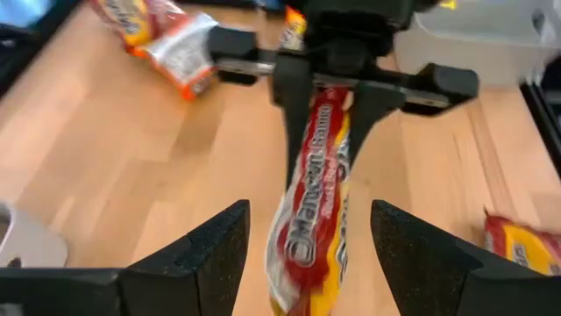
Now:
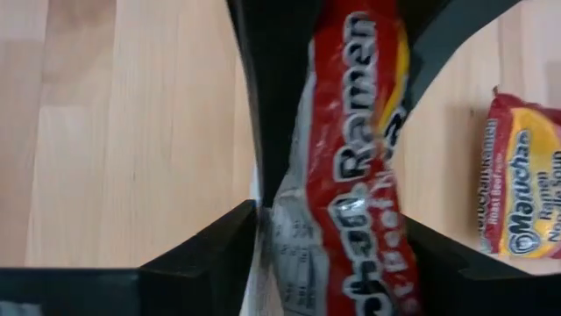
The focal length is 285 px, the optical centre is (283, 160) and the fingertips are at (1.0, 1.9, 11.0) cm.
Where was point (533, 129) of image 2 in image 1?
[527, 245]
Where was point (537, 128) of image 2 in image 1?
[530, 244]
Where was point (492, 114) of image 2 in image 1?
[487, 229]
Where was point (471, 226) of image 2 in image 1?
out of view
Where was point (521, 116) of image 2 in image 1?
[514, 233]
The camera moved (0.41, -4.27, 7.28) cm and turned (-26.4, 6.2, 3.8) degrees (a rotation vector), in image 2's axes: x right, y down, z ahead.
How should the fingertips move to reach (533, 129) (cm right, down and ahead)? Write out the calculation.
Match in image 1: (527, 245)
Lens distortion: small
Corrected for the turn = (527, 245) rotated by (26.4, -6.2, -3.8) degrees = (475, 95)
Disparity in x = 475 - 533 = -58 px
Pixels from centre = 475 - 283 = 192 px
Depth = (focal length · move right - pixels from centre · move ahead) / disparity = (285 · 0.41 - 192 · 7.28) / (-58) = (116.85 - 1397.76) / (-58) = -1280.91 / (-58) = 22.1 cm
Right of the camera ≈ 19.7 cm
Down from the camera ≈ -2.5 cm
Offset = (right, down, depth) - fingertips = (19.7, -2.5, 22.1) - (1.0, 1.9, 11.0) = (18.7, -4.4, 11.1) cm
Would the fingertips close on that exact spot? no
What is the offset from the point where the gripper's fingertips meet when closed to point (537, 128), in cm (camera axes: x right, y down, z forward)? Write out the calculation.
Match in image 1: (530, 244)
Lens distortion: small
Corrected for the turn = (530, 244) rotated by (26.4, -6.2, -3.8) degrees = (478, 94)
Disparity in x = 478 - 537 = -59 px
Pixels from centre = 478 - 283 = 195 px
Depth = (focal length · move right - pixels from centre · move ahead) / disparity = (285 · 0.41 - 195 · 7.28) / (-59) = (116.85 - 1419.6) / (-59) = -1302.75 / (-59) = 22.1 cm
Right of the camera ≈ 20.1 cm
Down from the camera ≈ -2.5 cm
Offset = (right, down, depth) - fingertips = (20.1, -2.5, 22.1) - (1.0, 1.9, 11.0) = (19.1, -4.4, 11.1) cm
Would the fingertips close on that exact spot? no
